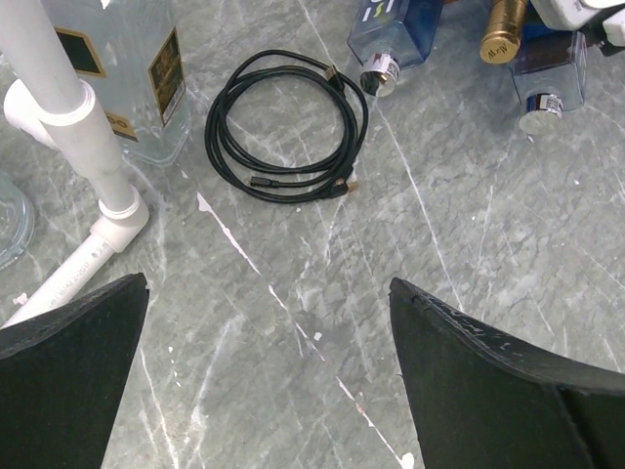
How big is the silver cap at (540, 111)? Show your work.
Actual span ≈ 3.7 cm
Opposite edges: (540, 94), (540, 134)
Apparent span = 134 − 94 = 40 px
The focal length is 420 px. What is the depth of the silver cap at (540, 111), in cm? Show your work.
Distance = focal length × actual span ÷ apparent span = 420 × 3.7 ÷ 40 = 38.9 cm
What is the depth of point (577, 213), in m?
0.442
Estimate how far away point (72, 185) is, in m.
0.401
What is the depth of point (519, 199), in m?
0.442
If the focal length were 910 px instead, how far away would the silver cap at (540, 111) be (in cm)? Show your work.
Distance = focal length × actual span ÷ apparent span = 910 × 3.7 ÷ 40 = 84.2 cm
